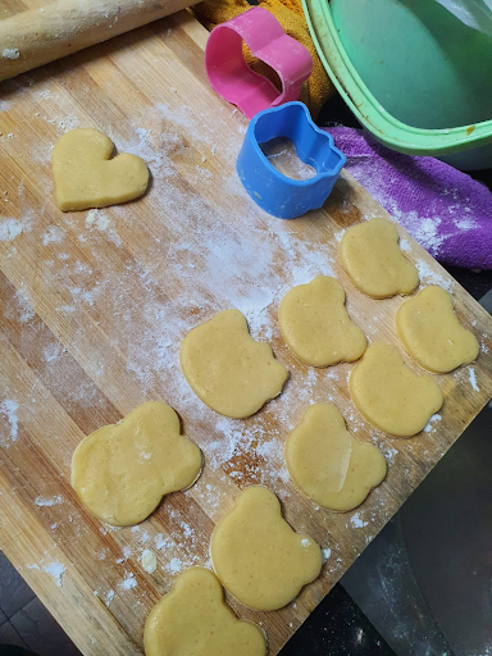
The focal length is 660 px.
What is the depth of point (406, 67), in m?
0.397
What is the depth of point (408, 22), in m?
0.383
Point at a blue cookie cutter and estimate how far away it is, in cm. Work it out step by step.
Location: (306, 150)
Edges: (281, 105), (295, 217)
Apparent size = √((295 − 281)² + (217 − 105)²) = 113 px
Actual size ≈ 6.5 cm
Distance from the camera = focal length × actual size ÷ apparent size = 660 × 6.5 ÷ 113 = 38.0 cm
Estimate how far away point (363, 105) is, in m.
0.412
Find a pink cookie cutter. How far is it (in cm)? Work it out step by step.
Location: (263, 49)
Edges: (210, 35), (300, 89)
Apparent size = √((300 − 210)² + (89 − 35)²) = 105 px
Actual size ≈ 6.2 cm
Distance from the camera = focal length × actual size ÷ apparent size = 660 × 6.2 ÷ 105 = 39.0 cm
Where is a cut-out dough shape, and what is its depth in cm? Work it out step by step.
Location: (133, 465)
Edges: (81, 500), (180, 434)
Apparent size = √((180 − 81)² + (500 − 434)²) = 119 px
Actual size ≈ 6.1 cm
Distance from the camera = focal length × actual size ÷ apparent size = 660 × 6.1 ÷ 119 = 33.8 cm
